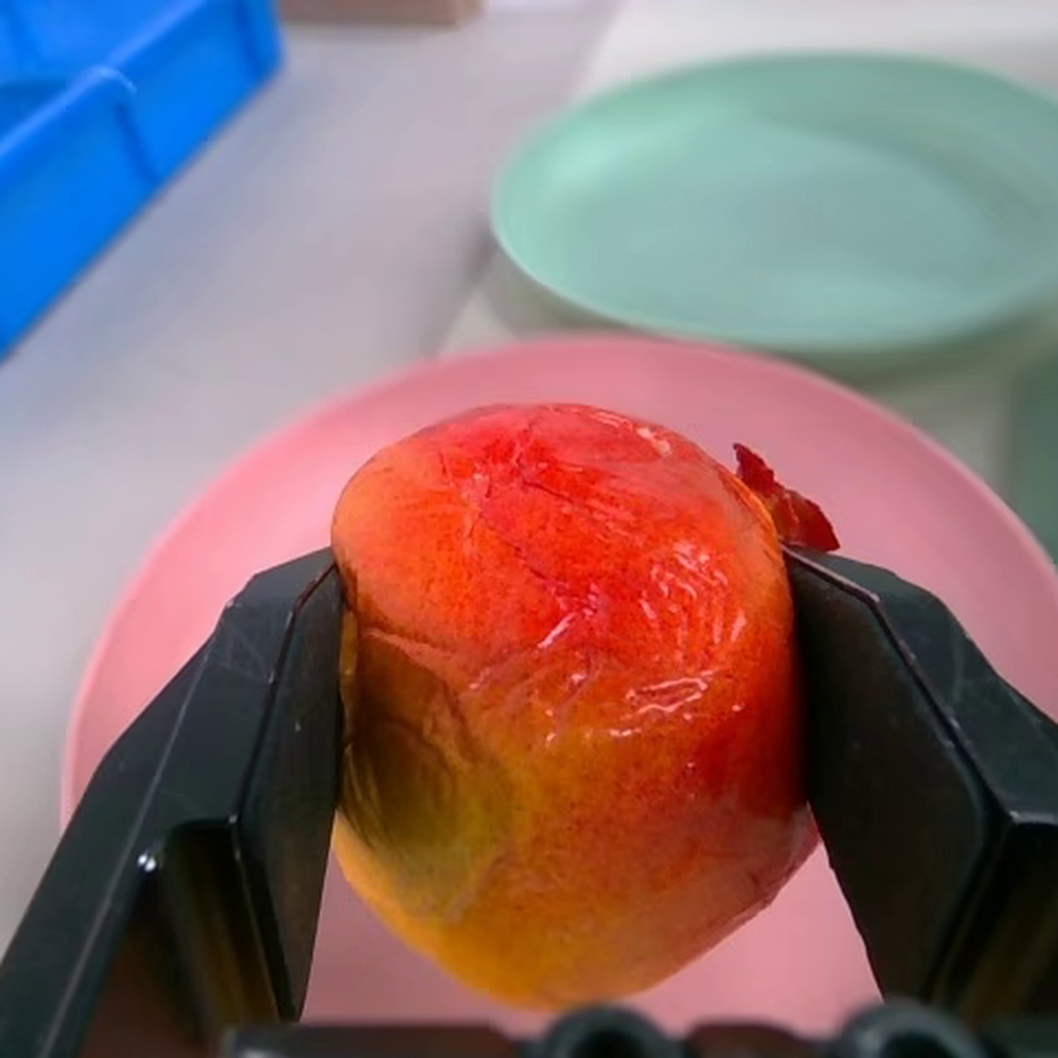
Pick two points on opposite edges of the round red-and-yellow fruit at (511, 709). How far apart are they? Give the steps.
Actual span: about 4.6 cm
Endpoints: (348, 727), (795, 679)
Span in the image = sqrt((795 - 348)^2 + (727 - 679)^2) = 450 px
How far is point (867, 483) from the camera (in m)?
0.20
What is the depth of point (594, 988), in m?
0.09
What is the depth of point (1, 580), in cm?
25.3
